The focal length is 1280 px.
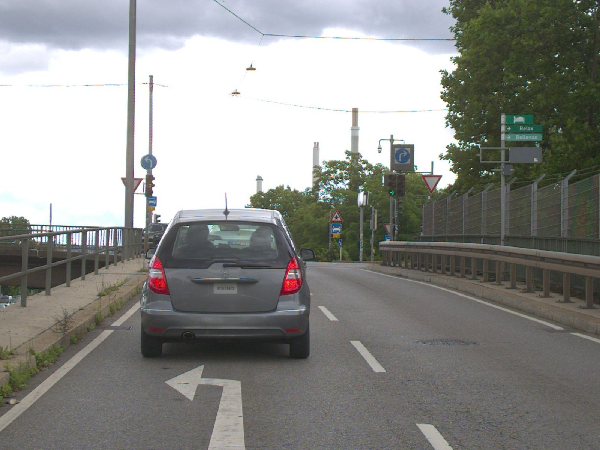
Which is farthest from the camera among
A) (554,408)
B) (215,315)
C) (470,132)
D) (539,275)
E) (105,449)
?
(470,132)

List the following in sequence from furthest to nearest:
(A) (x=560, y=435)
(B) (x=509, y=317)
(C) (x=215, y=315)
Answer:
(B) (x=509, y=317)
(C) (x=215, y=315)
(A) (x=560, y=435)

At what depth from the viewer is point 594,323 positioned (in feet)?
56.6

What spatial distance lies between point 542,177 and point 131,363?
20.8 metres

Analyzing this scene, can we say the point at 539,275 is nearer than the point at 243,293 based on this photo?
No

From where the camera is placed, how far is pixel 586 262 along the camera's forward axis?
1995 cm

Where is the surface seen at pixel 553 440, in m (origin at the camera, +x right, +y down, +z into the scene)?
(1.76, 1.48, 8.95)

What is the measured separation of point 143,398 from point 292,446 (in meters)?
2.37

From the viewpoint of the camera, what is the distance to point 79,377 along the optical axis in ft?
38.5

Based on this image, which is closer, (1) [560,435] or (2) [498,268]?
(1) [560,435]

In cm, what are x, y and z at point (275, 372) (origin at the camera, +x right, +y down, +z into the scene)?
(-23, 140, 1226)

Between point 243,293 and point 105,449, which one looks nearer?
point 105,449

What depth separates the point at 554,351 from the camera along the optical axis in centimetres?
1464

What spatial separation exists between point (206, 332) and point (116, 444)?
3.96 meters

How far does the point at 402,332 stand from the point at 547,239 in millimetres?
9475

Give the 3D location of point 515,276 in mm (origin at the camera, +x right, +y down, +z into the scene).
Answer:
(4678, 1112, 28041)

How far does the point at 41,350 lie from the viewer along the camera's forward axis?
504 inches

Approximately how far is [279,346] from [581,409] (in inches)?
145

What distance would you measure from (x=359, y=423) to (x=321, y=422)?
28cm

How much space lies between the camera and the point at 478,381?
39.0ft

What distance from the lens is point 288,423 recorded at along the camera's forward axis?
30.6ft

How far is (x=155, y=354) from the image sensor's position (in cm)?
1276

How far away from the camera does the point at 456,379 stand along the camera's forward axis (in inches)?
477
